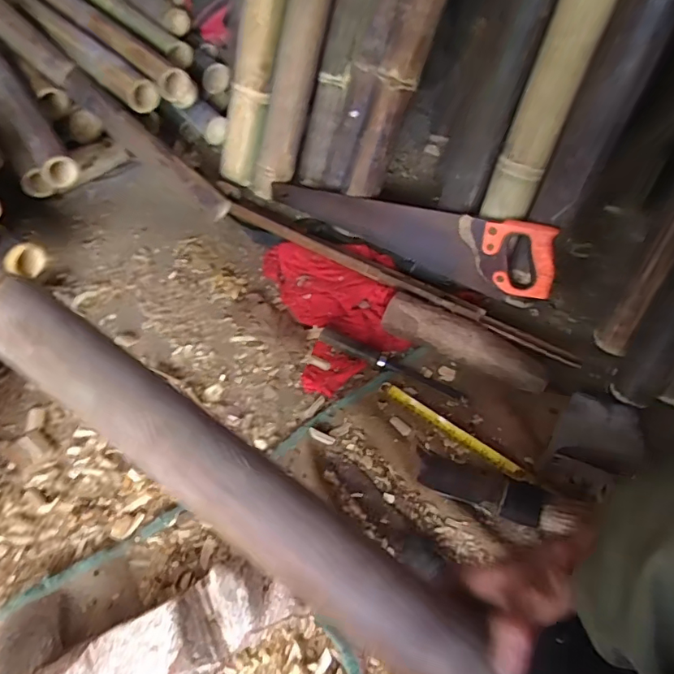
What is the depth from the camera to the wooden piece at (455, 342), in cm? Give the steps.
Opposite edges: (385, 309), (547, 379)
True size across the line of sight ≈ 26.5 cm
Size in the image = √((547 - 385)² + (379 - 309)²) = 176 px
Focal length ≈ 510 px
Depth = focal length × true size / size in the image = 510 × 26.5 / 176 = 76.8 cm
